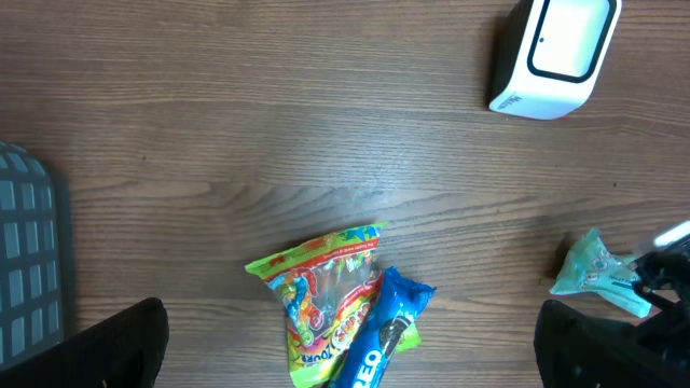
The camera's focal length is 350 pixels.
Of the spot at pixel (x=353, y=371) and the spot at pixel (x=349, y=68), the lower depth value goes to the spot at pixel (x=353, y=371).
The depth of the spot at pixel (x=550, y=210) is 0.42m.
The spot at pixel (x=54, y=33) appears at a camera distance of 0.36m.
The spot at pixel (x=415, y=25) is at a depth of 0.40m.
